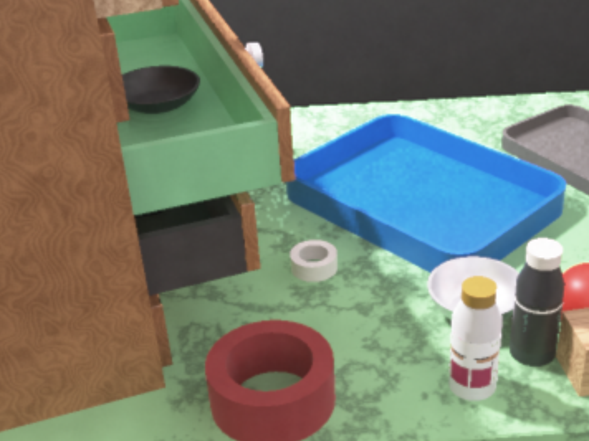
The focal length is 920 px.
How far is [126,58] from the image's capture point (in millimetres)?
1031

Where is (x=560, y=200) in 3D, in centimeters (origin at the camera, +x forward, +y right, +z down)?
(102.9, 30.0, -2.3)

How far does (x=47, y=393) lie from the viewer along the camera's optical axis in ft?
2.65

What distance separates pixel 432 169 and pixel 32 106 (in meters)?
0.59

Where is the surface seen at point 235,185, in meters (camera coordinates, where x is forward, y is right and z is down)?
(0.780, -0.049, -0.029)

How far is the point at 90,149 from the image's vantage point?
703 mm

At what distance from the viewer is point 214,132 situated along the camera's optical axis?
75.0 cm

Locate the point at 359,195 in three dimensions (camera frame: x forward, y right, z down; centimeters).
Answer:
(110.2, 7.8, -3.0)

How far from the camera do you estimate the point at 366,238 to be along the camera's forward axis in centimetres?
102.6

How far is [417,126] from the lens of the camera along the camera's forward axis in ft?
3.89

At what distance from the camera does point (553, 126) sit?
122.4 centimetres

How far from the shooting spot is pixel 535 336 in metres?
0.82

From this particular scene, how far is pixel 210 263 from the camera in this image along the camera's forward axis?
31.98 inches

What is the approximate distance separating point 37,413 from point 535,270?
45.3 centimetres
